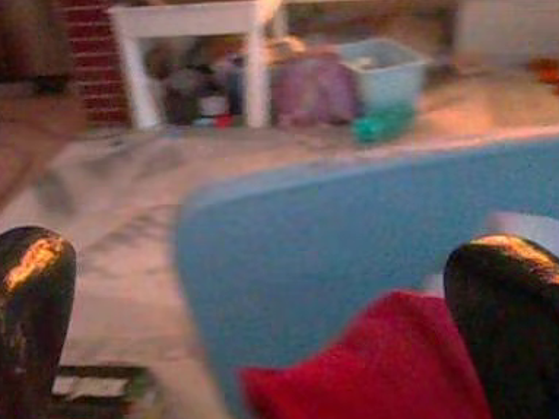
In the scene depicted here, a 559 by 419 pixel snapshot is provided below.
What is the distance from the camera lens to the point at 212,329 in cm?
37.0

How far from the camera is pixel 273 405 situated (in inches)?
8.65

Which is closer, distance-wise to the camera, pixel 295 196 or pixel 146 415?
pixel 295 196

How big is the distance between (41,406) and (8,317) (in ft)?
0.062

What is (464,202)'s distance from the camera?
0.371 meters

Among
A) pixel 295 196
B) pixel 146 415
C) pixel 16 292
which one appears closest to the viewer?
pixel 16 292

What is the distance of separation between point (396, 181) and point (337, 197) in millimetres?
37

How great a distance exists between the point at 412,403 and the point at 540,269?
140 mm

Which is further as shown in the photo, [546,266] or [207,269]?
[207,269]

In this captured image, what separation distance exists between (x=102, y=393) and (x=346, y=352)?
704 mm

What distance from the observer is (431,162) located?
36.1cm

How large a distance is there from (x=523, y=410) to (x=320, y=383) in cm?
14.5

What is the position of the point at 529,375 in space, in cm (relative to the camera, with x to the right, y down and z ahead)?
(3.3, 2.2, 8.1)

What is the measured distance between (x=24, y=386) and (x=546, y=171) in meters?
0.362

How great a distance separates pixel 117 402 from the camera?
82.9cm

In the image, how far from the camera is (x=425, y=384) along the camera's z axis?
0.215 metres

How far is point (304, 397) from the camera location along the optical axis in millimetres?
218

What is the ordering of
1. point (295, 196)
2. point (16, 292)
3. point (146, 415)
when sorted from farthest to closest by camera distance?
point (146, 415)
point (295, 196)
point (16, 292)

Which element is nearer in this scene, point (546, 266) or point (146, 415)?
point (546, 266)

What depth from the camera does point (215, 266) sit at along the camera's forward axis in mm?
356

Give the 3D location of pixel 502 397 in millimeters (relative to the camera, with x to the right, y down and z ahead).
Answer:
(32, 28, 88)

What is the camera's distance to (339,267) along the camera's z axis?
36.9cm

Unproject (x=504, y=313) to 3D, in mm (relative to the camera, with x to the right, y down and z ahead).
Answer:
(32, 15, 87)
